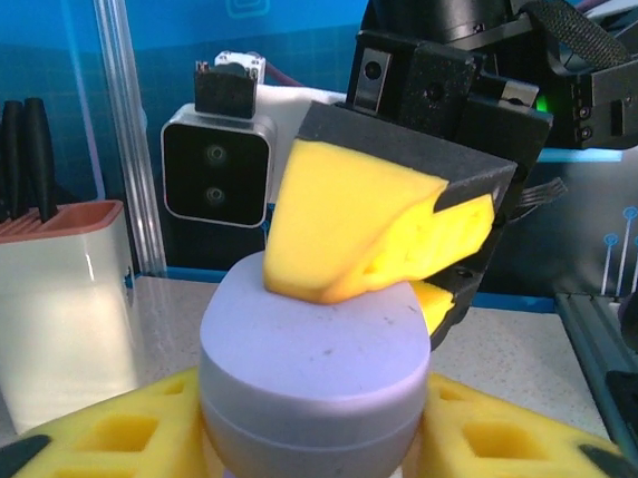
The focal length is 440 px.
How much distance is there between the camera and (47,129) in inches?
16.48

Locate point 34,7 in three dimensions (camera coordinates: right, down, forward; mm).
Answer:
(-424, -345, 626)

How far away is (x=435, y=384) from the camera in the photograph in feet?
0.253

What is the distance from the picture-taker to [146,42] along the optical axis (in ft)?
2.469

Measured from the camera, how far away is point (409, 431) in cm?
6.7

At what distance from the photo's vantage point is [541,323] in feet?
1.886

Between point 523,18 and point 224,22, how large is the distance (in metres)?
0.618

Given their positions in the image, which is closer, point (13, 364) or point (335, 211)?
point (335, 211)

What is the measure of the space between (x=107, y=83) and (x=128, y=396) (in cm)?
82.9

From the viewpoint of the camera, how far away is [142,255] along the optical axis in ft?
2.802

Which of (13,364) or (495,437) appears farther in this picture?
(13,364)

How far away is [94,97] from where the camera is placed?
0.738m

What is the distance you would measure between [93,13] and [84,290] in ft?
1.904

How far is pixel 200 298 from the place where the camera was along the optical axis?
71.1cm

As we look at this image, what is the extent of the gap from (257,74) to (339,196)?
0.340ft

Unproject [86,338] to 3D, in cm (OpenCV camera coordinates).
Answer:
(-21.4, 9.1, 39.1)

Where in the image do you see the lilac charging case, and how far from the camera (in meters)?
[312,361], 0.065 meters

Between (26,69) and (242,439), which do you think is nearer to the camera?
(242,439)
